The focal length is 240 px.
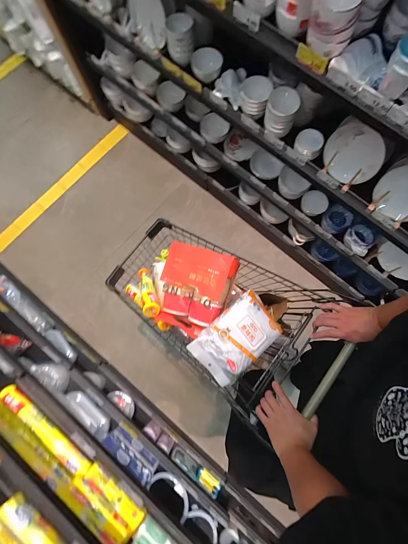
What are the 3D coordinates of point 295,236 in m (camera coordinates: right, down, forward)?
(0.534, -0.180, 1.428)

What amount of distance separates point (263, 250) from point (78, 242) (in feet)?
4.15

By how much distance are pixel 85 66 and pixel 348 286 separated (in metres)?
2.04

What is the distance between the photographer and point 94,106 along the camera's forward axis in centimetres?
194.0

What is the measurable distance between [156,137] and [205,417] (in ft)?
5.94

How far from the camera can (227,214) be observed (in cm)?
167.9

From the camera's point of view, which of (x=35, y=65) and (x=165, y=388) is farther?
(x=35, y=65)

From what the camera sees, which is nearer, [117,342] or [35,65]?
[117,342]

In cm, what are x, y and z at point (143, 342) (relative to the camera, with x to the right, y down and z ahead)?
(-38.2, 47.0, 153.8)

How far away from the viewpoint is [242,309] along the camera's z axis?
72.7 centimetres

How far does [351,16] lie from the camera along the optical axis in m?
0.71

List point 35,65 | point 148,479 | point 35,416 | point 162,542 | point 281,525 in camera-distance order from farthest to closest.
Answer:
point 35,65
point 281,525
point 148,479
point 35,416
point 162,542

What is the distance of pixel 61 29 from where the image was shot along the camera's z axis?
1.54m

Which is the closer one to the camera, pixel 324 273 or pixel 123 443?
pixel 123 443

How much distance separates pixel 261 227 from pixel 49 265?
4.751ft

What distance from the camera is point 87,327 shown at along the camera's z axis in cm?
156.3

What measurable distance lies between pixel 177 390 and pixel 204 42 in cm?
172.3

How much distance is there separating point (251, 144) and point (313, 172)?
454mm

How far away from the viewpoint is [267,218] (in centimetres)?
151.7

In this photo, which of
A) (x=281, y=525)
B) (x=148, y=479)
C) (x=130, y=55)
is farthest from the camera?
(x=130, y=55)

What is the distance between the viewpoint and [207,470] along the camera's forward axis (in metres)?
1.11

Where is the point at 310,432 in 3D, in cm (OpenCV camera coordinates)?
(25.0, 38.0, 51.0)

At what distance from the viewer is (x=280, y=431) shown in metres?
0.52
